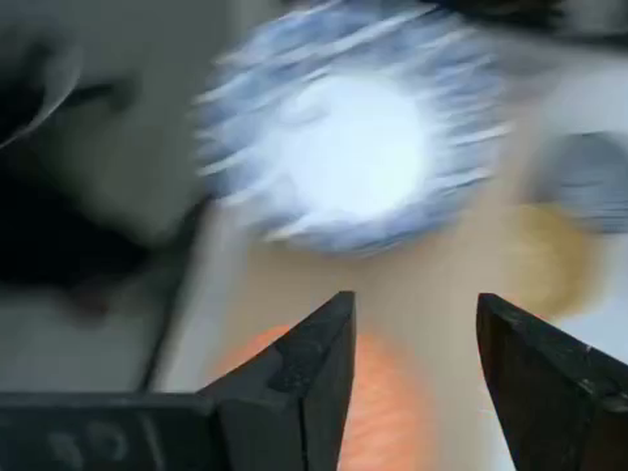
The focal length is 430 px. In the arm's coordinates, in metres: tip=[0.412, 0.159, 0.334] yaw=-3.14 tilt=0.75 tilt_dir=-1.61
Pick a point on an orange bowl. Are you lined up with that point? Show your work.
Orange bowl: at (393, 393)
Going straight down, the gripper lands at: (371, 382)
Gap right in the image: about 0.021 m
Gap up in the image: about -0.010 m
Image right, in the arm's axes = (cos(yaw), sin(yaw)) = (cos(-3.14), sin(-3.14)) = (-1.000, -0.002)
Image up, in the arm's axes = (-sin(yaw), cos(yaw)) = (0.002, -1.000)
Move = gap right * image right + gap up * image up = 0.021 * (-1.000, -0.002) + (-0.010) * (0.002, -1.000) = (-0.021, 0.010) m
New position = tip + move = (0.412, 0.159) + (-0.021, 0.010) = (0.391, 0.169) m
Distance to move = sqrt((-0.021)^2 + 0.010^2) = 0.023 m
Lined up (within 0.02 m)? 0.023 >= 0.02, so no
